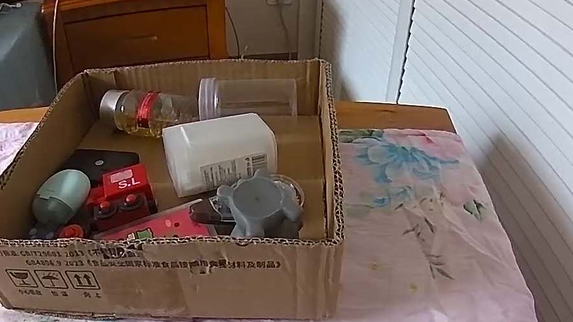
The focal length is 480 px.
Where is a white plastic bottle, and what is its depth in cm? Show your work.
Pixel: (222, 160)
Opposite edges: (167, 164), (275, 137)
Apparent size = √((275 − 167)² + (164 − 137)²) = 111 px
True size ≈ 8.6 cm
Depth = focal length × true size / apparent size = 480 × 8.6 / 111 = 37.2 cm
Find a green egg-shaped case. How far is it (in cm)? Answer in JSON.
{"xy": [61, 195], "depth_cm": 33.7}
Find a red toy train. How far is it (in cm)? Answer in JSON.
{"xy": [123, 195], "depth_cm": 34.5}
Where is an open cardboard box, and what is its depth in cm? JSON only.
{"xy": [167, 281], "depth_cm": 28.7}
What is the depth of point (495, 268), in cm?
34.6
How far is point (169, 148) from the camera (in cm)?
37.1
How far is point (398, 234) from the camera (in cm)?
37.8
